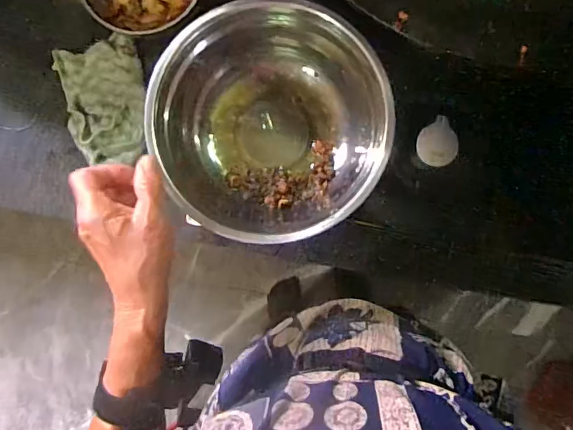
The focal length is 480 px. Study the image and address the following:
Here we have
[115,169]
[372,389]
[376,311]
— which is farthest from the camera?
[376,311]

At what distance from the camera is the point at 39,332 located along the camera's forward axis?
1.443 meters

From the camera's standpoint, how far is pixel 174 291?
1.343m

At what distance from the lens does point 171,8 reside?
21.13 inches

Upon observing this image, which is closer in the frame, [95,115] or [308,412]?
[308,412]

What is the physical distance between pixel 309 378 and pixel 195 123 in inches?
9.47

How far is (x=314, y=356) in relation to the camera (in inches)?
16.35

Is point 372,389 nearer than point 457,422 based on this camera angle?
No

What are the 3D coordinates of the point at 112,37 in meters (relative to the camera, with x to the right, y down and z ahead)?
(-0.199, -0.204, 0.549)

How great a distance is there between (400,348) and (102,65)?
441 millimetres

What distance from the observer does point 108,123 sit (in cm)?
55.4

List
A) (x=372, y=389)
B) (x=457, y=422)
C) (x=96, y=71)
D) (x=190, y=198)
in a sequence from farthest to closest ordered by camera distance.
(x=96, y=71)
(x=190, y=198)
(x=372, y=389)
(x=457, y=422)

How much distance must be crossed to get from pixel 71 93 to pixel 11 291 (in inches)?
42.78

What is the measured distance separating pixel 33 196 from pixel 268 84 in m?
0.338

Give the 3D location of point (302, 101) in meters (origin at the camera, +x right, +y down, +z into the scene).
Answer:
(0.016, -0.109, 0.457)

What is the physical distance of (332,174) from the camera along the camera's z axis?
44.8 centimetres

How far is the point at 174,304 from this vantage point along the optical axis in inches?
53.20

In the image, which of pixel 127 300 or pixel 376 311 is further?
pixel 376 311

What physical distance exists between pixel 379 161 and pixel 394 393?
18.0 cm

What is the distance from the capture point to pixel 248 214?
45.4 cm

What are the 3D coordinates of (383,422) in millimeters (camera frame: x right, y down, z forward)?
(61, 130, 299)

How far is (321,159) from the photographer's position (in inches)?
17.78

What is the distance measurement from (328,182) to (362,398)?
0.196 meters
